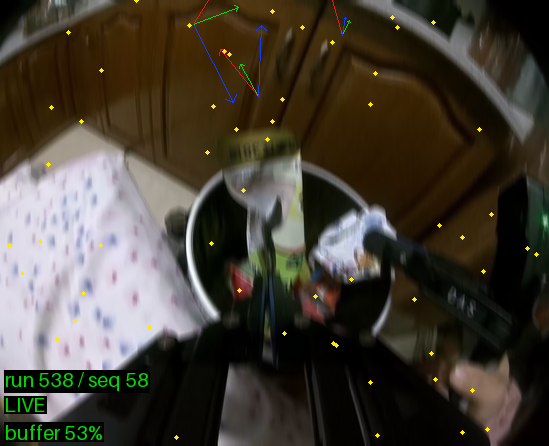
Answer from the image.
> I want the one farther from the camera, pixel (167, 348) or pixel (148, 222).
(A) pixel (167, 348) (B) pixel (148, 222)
(B) pixel (148, 222)
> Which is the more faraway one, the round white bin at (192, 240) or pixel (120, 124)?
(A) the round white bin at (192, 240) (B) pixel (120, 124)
(B) pixel (120, 124)
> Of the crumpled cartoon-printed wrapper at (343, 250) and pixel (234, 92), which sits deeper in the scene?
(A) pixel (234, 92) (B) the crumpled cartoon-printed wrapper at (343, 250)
(A) pixel (234, 92)
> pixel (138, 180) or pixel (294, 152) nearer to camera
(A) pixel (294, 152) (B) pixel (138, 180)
(A) pixel (294, 152)
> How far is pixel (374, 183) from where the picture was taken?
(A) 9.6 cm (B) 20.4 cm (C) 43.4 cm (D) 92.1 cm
(C) 43.4 cm
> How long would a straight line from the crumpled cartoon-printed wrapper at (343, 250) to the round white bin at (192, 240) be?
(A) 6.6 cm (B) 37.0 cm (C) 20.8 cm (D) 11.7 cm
(D) 11.7 cm
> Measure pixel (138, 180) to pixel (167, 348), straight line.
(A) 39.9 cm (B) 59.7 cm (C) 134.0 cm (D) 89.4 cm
(D) 89.4 cm
